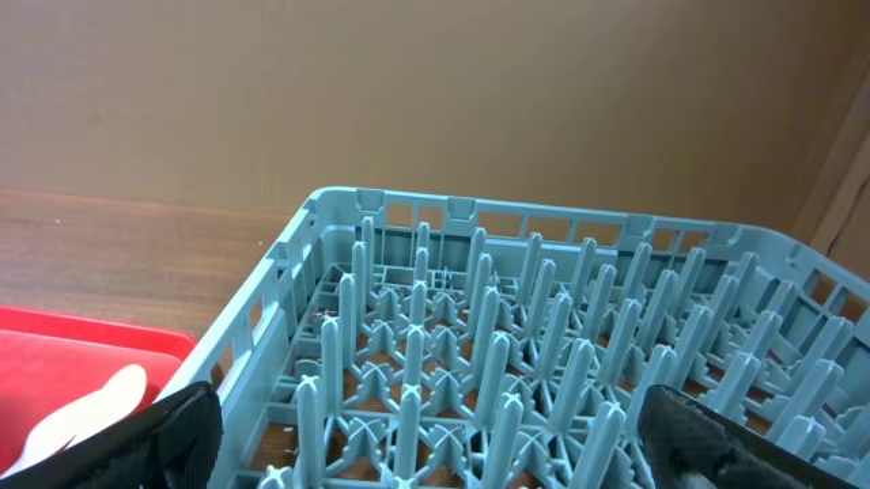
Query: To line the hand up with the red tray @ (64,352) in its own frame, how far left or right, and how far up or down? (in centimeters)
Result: Shift 28.9 centimeters to the left and 14.9 centimeters down.
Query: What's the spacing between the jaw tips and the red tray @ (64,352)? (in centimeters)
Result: My estimate: 38.3 centimeters.
